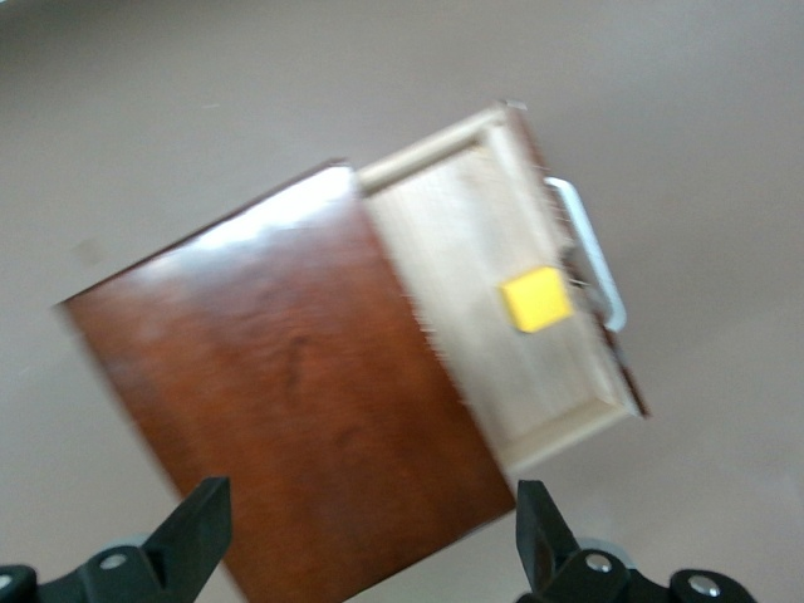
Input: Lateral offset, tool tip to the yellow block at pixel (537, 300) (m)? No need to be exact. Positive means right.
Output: +0.13
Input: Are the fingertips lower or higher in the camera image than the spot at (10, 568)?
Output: higher
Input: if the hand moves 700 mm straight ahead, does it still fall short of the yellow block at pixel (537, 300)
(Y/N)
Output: N
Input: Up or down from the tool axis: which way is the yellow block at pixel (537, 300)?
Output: up
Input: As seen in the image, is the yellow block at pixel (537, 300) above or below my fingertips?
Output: above
